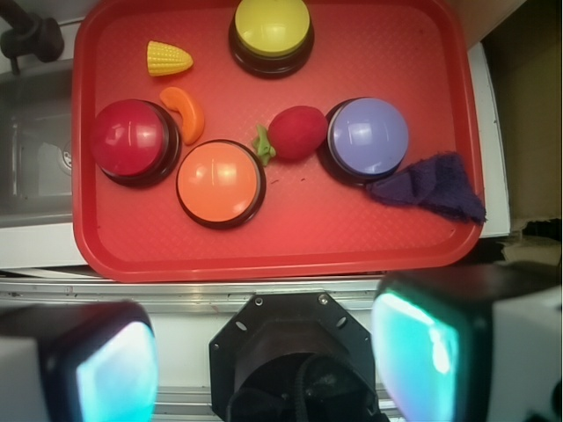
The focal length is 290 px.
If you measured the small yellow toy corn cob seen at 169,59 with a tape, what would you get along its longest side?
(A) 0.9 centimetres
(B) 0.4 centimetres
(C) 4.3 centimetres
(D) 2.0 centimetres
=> (C) 4.3 centimetres
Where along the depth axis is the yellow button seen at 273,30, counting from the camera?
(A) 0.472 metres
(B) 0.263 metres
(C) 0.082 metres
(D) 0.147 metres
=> (B) 0.263 metres
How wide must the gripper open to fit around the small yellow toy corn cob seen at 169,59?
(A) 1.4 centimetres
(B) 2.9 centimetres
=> (B) 2.9 centimetres
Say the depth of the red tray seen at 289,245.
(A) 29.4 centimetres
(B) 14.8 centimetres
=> (A) 29.4 centimetres
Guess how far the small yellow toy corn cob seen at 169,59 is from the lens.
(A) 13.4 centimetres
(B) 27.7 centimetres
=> (B) 27.7 centimetres
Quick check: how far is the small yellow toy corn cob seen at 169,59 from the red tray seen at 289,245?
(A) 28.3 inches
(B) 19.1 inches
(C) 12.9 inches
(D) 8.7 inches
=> (D) 8.7 inches
